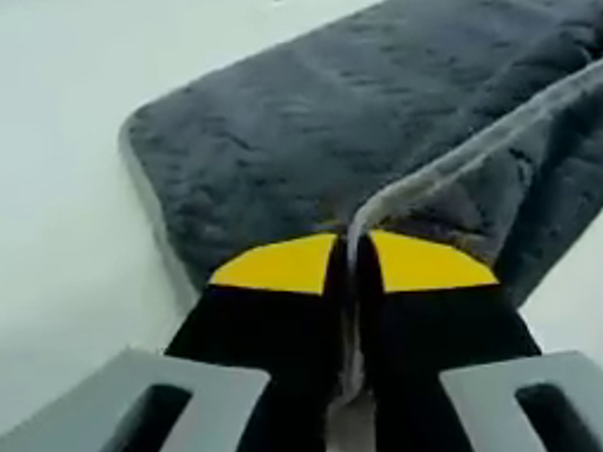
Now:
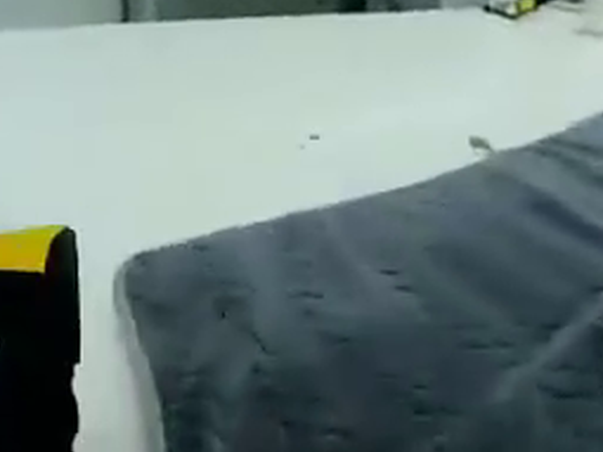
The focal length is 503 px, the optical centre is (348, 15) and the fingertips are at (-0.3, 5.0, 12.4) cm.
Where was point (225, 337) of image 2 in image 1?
[213, 147]
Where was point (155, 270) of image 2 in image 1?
[151, 117]
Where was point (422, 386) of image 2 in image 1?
[378, 148]
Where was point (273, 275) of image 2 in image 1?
[251, 95]
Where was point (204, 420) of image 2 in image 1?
[199, 210]
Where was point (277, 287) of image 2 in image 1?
[255, 102]
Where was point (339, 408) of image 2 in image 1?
[310, 174]
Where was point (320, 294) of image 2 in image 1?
[291, 99]
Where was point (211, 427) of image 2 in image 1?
[205, 213]
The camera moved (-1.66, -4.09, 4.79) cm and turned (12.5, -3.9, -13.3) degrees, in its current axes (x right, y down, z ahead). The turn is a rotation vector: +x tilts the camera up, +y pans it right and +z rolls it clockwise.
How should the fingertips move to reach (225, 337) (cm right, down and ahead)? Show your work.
Match in image 1: (213, 147)
Lens distortion: too large to triangulate
Estimated depth ≈ 20.2 cm
Right of the camera ≈ -5.9 cm
Down from the camera ≈ 15.6 cm
Offset = (right, down, depth) − fingertips = (-5.9, 15.6, 20.2) − (-0.3, 5.0, 12.4) = (-5.6, 10.6, 7.8) cm
If I closed now, would that point be between the fingertips? no
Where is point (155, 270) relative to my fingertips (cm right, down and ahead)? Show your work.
Match in image 1: (151, 117)
Lens distortion: too large to triangulate
Estimated depth ≈ 24.4 cm
Right of the camera ≈ -11.0 cm
Down from the camera ≈ 14.4 cm
Offset = (right, down, depth) − fingertips = (-11.0, 14.4, 24.4) − (-0.3, 5.0, 12.4) = (-10.7, 9.4, 12.0) cm
If I closed now, would that point be between the fingertips? no
